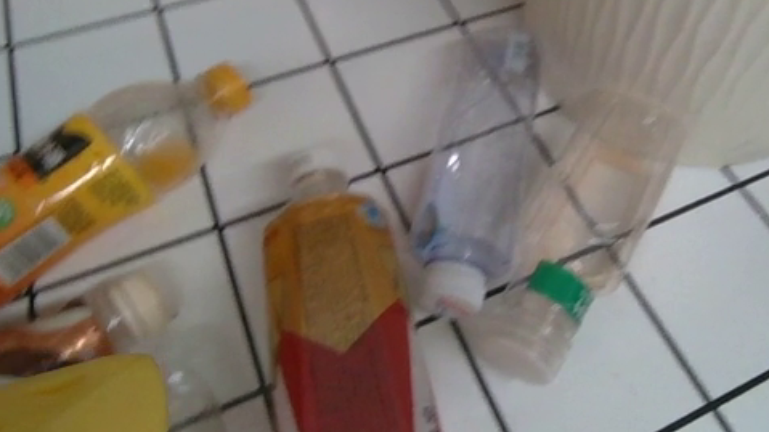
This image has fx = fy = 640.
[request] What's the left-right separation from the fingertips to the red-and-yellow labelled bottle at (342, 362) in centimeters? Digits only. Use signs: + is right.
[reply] -5.3
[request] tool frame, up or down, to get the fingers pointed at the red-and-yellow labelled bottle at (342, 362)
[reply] down
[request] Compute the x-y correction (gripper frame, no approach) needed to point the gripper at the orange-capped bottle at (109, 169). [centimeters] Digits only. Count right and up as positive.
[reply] -18.5, -7.6
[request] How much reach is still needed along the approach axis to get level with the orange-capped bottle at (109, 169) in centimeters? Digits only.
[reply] 21.5
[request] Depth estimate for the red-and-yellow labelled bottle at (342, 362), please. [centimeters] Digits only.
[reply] 25.8
